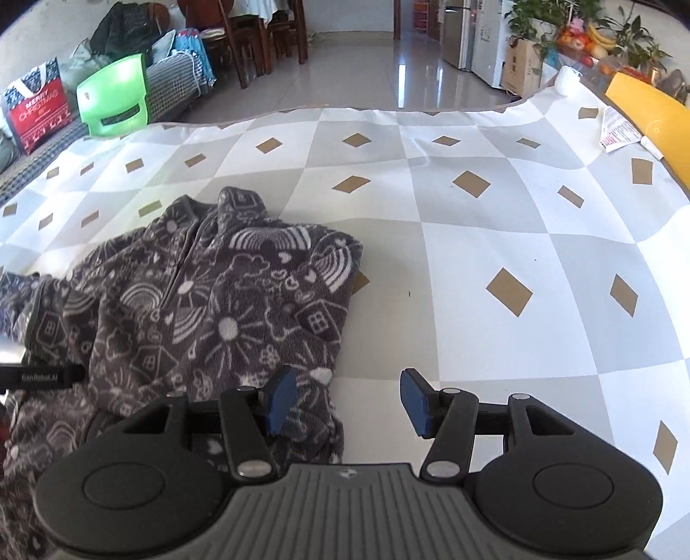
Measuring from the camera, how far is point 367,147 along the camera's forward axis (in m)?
0.533

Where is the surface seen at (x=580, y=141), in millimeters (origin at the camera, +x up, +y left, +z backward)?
(298, -442, -433)

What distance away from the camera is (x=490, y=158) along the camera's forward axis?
1.496 feet

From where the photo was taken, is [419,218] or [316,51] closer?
[419,218]

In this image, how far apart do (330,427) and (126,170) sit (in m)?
0.729

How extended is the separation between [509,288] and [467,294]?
5.1 cm

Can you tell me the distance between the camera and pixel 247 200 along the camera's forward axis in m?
0.326

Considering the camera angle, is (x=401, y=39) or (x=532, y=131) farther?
(x=401, y=39)

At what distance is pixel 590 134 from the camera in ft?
1.330

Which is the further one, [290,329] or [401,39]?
[401,39]

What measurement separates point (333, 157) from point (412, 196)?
0.201 m

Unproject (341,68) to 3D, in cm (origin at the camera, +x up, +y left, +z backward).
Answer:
(174.3, 4.5, -196.6)

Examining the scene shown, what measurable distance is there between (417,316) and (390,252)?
79mm

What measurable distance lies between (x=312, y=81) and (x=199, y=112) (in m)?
0.761

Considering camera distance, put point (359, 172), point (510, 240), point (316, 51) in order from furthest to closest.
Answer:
1. point (316, 51)
2. point (359, 172)
3. point (510, 240)

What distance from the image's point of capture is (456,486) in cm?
5.2

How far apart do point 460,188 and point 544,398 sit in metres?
0.293

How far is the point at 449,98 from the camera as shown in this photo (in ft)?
5.079

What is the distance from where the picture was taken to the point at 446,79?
1.818 m

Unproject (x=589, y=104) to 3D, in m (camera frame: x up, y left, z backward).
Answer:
(0.387, -0.479, -0.408)

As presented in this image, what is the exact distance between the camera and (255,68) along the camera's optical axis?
1.857 m

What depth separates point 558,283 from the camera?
297 mm

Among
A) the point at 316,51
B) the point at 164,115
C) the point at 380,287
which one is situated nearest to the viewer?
the point at 380,287
